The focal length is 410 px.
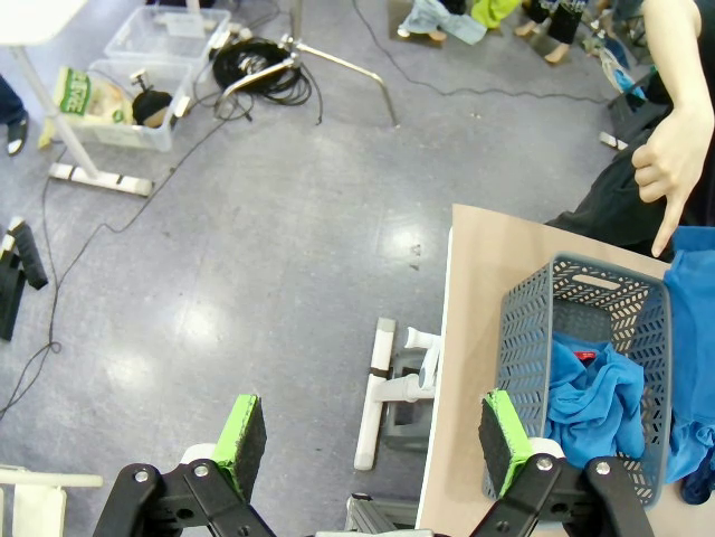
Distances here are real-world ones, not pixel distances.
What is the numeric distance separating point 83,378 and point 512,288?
1.356m

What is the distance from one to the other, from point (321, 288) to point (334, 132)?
2.127 ft

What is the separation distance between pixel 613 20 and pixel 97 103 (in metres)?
3.573

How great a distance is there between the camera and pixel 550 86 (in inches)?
76.00

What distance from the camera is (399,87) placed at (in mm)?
1716

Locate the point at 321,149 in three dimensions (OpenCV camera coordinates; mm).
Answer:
(-147, -464, 1543)

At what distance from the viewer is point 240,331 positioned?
128.4 centimetres

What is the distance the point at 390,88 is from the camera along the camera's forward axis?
1.704 metres

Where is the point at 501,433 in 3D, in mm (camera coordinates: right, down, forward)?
(43, 50, 111)

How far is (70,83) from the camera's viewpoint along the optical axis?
117.4cm

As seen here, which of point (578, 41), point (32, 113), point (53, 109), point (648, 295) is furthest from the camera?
point (578, 41)

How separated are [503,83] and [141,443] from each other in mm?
2240

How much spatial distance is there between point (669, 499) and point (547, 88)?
2069mm

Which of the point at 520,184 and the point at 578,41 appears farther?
the point at 578,41

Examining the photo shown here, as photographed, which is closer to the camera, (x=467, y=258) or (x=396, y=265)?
(x=467, y=258)

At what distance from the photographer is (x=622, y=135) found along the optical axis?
1.914m

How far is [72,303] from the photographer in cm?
120.4

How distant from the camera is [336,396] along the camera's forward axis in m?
1.271

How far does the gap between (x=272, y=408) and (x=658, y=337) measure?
3.615ft

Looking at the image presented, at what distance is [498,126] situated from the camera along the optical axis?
1.746 meters

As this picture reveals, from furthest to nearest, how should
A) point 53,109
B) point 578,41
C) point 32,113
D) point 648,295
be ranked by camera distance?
point 578,41, point 32,113, point 53,109, point 648,295

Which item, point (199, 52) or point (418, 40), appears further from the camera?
point (418, 40)

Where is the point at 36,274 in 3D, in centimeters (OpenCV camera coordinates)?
(-118.7, 2.5, 115.7)
